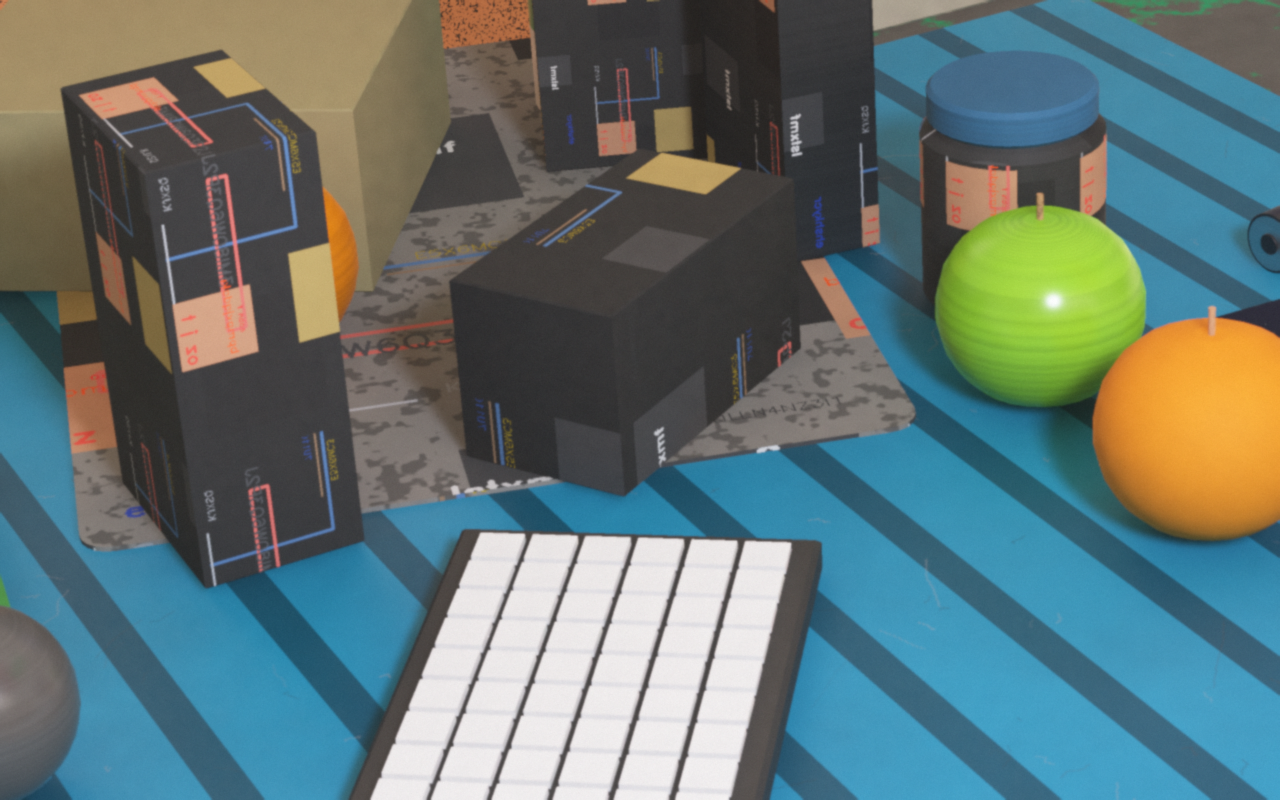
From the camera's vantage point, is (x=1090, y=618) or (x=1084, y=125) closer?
(x=1090, y=618)

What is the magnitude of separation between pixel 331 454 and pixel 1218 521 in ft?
1.03

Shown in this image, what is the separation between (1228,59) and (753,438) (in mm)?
2779

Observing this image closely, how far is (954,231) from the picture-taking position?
50.16 inches

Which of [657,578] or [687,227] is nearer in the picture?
[657,578]

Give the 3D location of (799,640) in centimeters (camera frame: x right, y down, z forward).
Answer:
(5.3, 8.1, 107.6)

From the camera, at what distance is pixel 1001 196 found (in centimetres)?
125.6

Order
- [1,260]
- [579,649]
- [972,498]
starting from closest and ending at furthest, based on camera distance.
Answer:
[579,649]
[972,498]
[1,260]

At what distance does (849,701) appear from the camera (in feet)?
3.48

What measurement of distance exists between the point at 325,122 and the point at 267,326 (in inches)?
8.74

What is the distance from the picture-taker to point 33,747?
100.9 cm

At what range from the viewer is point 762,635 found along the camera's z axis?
3.508ft

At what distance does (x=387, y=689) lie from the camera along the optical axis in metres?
1.09

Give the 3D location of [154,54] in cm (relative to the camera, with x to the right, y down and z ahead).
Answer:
(-20.9, -14.9, 138.3)

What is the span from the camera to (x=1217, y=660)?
1.07 metres

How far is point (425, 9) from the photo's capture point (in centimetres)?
145.2

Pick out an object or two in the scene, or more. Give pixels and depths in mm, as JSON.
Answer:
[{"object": "box", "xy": [627, 319], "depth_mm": 1161}]

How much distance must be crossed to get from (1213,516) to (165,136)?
0.38 m
